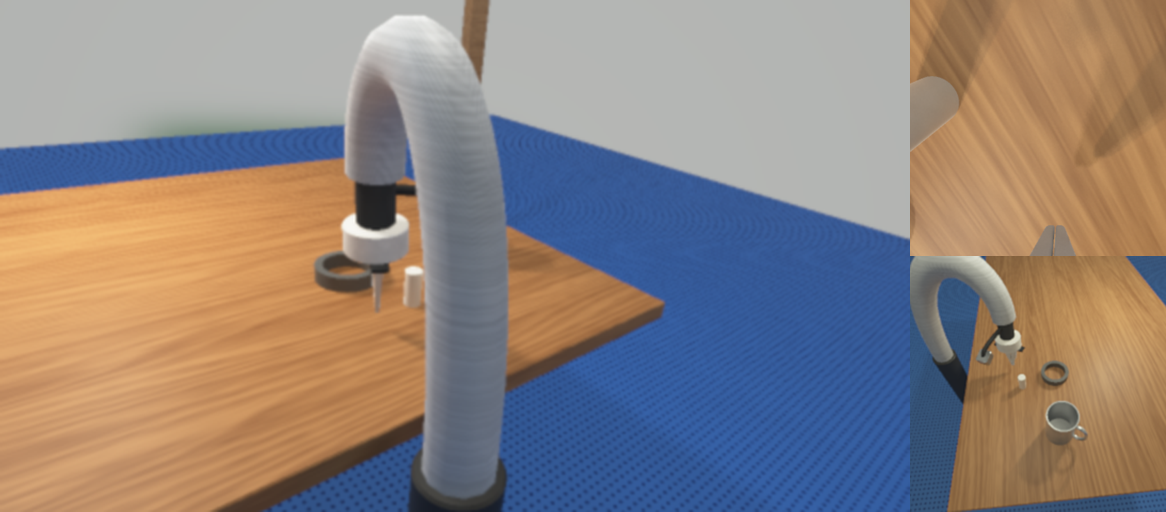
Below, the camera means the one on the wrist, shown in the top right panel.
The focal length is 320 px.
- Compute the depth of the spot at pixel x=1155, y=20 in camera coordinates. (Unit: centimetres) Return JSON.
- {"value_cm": 14.2}
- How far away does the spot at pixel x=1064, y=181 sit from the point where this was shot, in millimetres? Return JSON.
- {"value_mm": 179}
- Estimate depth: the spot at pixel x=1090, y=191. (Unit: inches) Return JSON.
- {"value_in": 7.1}
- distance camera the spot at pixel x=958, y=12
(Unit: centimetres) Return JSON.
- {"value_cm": 15.5}
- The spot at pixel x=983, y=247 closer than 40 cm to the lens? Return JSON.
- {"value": true}
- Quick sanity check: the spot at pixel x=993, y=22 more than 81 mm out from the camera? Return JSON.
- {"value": true}
